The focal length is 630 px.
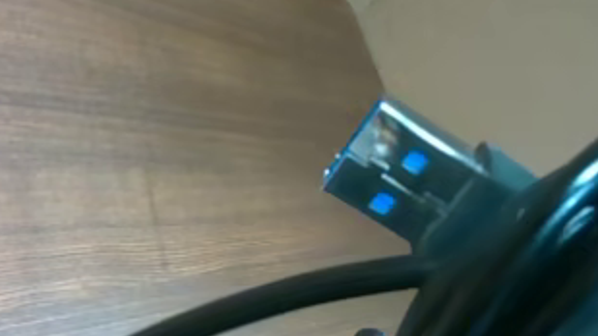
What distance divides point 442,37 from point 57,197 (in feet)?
1.98

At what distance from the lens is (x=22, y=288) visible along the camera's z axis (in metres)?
0.45

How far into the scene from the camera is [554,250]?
0.266 feet

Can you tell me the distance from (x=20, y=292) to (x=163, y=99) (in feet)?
0.76

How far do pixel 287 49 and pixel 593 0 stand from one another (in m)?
0.41

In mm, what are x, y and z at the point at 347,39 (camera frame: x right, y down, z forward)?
(75, -196, 951)

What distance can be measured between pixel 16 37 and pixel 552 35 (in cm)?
62.5

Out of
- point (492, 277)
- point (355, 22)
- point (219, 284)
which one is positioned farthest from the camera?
point (355, 22)

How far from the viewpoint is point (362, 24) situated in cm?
99.5

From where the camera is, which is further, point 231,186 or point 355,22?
point 355,22

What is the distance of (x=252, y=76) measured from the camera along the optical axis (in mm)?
736

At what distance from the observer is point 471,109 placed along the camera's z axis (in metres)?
0.88

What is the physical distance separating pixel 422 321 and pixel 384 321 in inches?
25.57

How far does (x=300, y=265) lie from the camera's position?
2.157ft

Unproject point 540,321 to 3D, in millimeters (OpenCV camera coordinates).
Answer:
(33, 21, 82)

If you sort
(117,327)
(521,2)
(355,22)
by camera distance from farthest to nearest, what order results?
(355,22) → (521,2) → (117,327)

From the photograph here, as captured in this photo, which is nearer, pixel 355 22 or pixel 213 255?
pixel 213 255

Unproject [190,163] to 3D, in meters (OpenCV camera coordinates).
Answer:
(-0.097, -0.005, 0.611)

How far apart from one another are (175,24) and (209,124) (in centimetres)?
11.9

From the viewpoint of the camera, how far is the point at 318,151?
768 millimetres

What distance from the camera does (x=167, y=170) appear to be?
587 millimetres

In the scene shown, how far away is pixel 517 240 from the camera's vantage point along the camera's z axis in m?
0.08

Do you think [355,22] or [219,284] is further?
[355,22]
